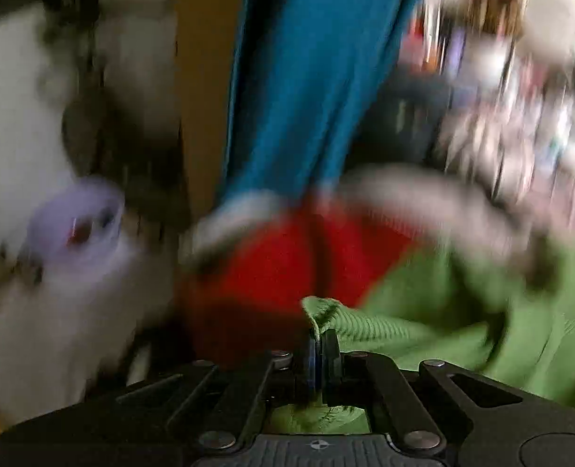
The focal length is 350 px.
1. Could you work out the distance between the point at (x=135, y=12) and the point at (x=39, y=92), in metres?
0.594 m
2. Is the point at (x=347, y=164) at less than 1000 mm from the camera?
yes
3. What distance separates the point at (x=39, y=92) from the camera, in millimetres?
1166 mm
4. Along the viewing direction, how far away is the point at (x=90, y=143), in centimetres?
120.8 cm
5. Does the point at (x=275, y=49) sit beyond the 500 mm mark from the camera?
no
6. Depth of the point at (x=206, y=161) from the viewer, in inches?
24.2 in
